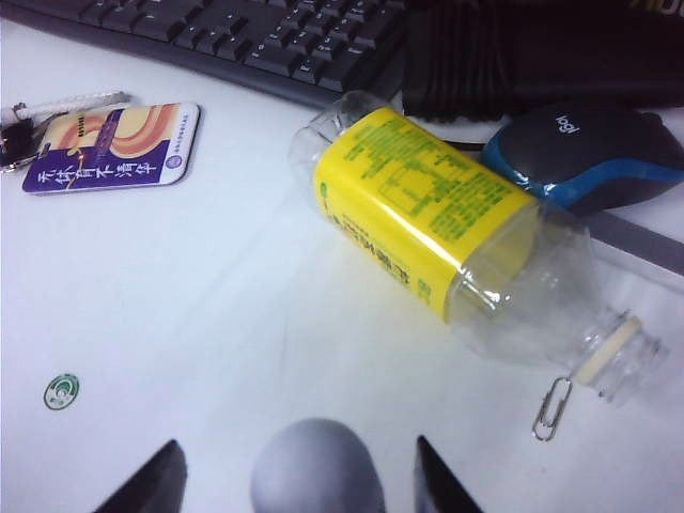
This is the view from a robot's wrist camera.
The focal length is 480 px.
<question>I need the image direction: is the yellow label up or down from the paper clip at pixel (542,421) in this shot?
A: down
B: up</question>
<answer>B</answer>
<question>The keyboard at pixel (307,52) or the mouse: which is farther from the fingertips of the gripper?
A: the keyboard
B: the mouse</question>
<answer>A</answer>
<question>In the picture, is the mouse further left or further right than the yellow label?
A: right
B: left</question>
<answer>A</answer>
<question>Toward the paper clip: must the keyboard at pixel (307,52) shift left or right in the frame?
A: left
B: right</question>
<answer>B</answer>
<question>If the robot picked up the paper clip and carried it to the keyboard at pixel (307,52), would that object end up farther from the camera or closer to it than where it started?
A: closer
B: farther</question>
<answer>B</answer>
